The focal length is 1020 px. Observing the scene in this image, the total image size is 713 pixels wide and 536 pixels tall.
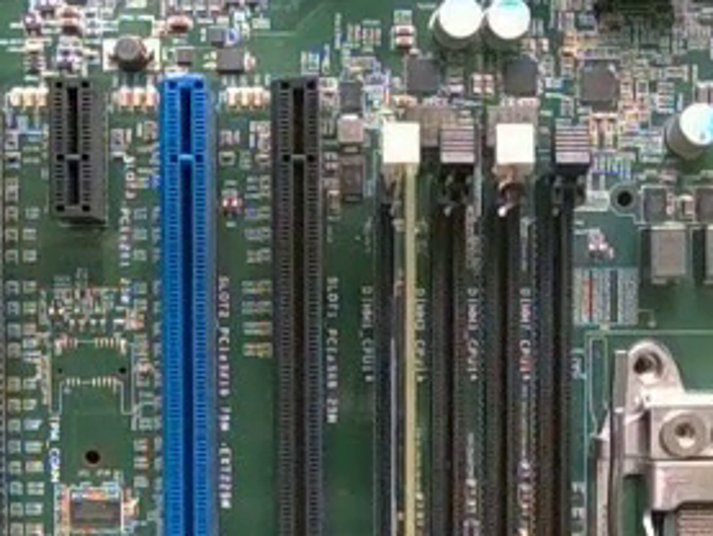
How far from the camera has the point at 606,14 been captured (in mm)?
204

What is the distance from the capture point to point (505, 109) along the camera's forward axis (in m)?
0.20

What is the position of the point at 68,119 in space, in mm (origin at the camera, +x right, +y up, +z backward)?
(-54, 27, -192)

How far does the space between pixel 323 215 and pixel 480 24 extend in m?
0.05

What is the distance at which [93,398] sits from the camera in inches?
7.71

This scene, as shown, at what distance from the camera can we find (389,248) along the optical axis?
199mm

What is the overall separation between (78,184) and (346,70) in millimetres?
56

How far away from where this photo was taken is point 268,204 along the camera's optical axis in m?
0.20

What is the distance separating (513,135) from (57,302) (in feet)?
0.30

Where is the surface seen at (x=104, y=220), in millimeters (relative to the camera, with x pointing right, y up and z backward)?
(-47, 9, -192)

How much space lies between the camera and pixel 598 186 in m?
0.20

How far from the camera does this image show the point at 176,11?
0.20 m

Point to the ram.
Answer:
(407, 413)

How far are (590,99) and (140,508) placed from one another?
119 mm

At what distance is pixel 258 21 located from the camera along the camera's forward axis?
20.2 cm
